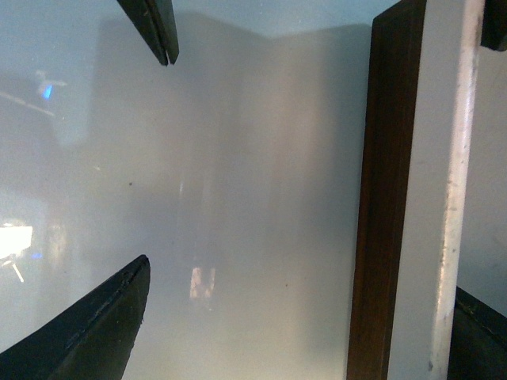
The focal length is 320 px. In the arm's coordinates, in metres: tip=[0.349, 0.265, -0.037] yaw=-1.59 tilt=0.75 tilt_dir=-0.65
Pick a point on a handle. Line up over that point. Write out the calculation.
Handle: pixel (451, 199)
Spot straight below the gripper: (170, 235)
Offset right in the picture ≈ 0.018 m
Offset up in the picture ≈ 0.020 m
Picture right, in the arm's axes = (cos(yaw), sin(yaw)) = (cos(-1.59), sin(-1.59)) = (-0.019, -1.000)
Picture up, in the arm's axes = (-sin(yaw), cos(yaw)) = (1.000, -0.019)
Move = offset right × picture right + offset up × picture up = 0.018 × (-0.019, -1.000) + 0.020 × (1.000, -0.019) = (0.020, -0.018) m
New position = tip + move = (0.349, 0.265) + (0.020, -0.018) = (0.369, 0.247) m
Length of the move = √(0.020² + (-0.018)²) = 0.027 m
Lined up already (within 0.02 m)? 0.027 ≥ 0.02, so no
